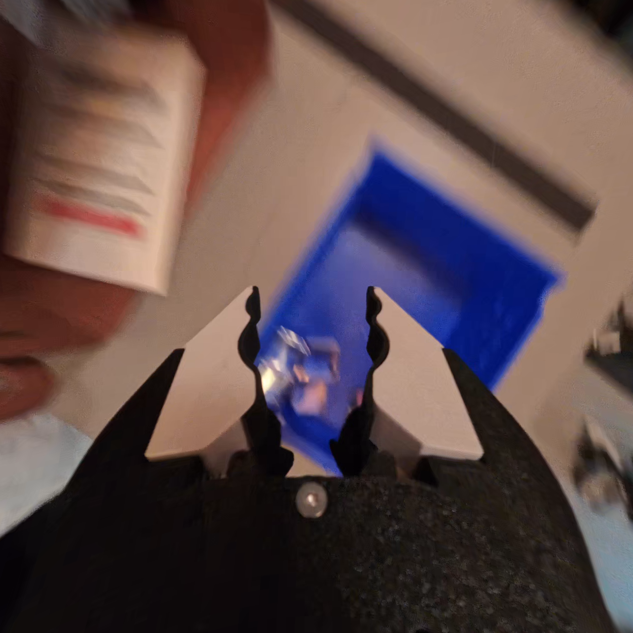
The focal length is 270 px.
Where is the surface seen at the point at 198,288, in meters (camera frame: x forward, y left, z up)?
(0.336, 0.150, 0.035)

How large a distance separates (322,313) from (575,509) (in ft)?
2.627

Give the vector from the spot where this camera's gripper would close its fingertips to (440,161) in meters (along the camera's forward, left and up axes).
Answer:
(0.179, -0.156, 0.179)

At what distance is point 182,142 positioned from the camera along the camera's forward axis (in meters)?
0.318

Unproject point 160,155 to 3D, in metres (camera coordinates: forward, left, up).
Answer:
(0.318, 0.187, 0.193)

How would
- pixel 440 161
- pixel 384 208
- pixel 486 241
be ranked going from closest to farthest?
pixel 486 241, pixel 384 208, pixel 440 161

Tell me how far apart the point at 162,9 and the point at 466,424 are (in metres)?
0.494

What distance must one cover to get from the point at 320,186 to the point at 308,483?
340mm

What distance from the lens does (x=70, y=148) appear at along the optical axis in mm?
317

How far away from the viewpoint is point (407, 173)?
0.234m

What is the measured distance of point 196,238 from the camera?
332 mm

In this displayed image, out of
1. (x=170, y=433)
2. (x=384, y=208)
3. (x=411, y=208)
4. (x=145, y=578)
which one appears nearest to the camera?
(x=145, y=578)

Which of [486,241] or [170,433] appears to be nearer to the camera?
[170,433]

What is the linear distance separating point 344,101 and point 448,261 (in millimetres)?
234

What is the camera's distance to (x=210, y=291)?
0.337 metres

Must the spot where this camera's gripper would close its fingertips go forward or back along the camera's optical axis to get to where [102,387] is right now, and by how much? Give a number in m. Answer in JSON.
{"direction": "forward", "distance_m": 0.188}

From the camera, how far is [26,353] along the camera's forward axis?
251 mm

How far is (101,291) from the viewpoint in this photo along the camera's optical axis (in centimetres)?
33.2

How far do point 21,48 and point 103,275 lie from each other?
272 mm

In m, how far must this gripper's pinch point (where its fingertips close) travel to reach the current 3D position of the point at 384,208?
0.203

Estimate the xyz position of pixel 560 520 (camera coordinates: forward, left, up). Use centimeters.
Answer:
(5.0, -4.6, -3.8)

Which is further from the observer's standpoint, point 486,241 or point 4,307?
point 4,307

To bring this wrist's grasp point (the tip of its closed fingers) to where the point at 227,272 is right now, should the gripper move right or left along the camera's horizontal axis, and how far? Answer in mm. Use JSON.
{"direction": "left", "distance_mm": 112}

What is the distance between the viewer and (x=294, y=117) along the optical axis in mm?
324

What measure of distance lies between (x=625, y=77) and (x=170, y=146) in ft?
1.851

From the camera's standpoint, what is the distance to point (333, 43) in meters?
0.317

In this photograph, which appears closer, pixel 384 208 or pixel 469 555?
pixel 469 555
